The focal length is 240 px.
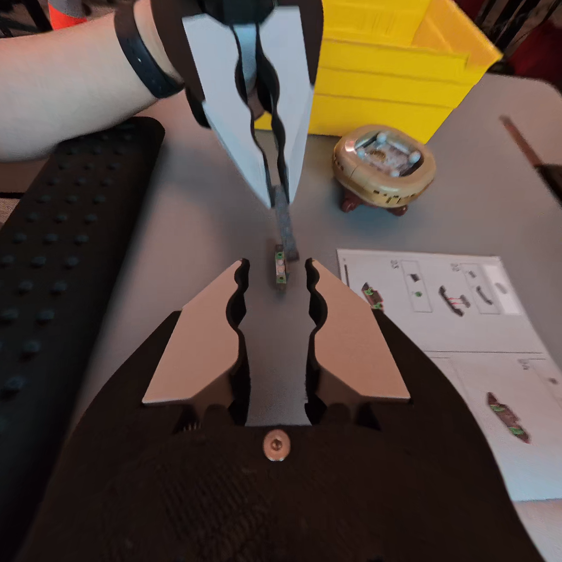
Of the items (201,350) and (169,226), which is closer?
(201,350)

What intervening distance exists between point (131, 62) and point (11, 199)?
12.70 inches

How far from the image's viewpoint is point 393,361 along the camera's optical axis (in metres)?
0.073

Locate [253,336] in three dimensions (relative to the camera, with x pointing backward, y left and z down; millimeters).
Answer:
(-191, 22, 45)

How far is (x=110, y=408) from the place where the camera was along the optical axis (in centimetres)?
6.1

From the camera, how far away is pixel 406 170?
0.234 metres

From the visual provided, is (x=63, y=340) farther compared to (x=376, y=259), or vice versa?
(x=376, y=259)

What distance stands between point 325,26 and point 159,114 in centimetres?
28.8

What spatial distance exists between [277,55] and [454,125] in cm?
38.0

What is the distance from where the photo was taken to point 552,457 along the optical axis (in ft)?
0.523

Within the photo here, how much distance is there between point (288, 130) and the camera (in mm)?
134

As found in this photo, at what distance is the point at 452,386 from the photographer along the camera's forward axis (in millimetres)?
66

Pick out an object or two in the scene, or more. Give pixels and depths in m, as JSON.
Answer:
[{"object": "tan pot", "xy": [383, 170], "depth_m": 0.229}]

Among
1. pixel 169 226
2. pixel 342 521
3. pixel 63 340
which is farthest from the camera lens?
pixel 169 226

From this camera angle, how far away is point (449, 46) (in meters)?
0.301

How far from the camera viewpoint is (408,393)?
2.52 inches

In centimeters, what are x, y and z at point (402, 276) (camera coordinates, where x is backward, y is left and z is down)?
(-23.0, -11.8, -0.4)

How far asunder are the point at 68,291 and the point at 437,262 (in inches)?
12.73
